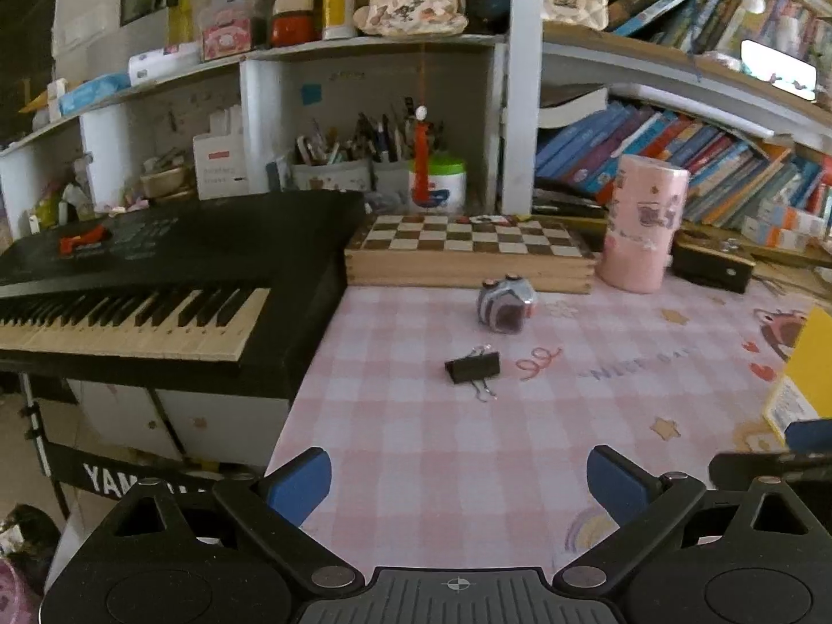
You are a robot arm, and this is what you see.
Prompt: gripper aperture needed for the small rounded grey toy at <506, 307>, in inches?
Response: ~2.1 in.

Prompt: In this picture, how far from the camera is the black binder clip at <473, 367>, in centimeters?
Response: ~34.8 cm.

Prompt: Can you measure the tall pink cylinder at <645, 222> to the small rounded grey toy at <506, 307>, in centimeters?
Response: ~21.2 cm.

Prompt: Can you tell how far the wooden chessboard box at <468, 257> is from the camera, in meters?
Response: ~0.464 m.

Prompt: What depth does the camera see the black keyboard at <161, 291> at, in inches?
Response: ~17.1 in.

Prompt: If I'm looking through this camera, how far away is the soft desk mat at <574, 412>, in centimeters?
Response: ~32.5 cm.

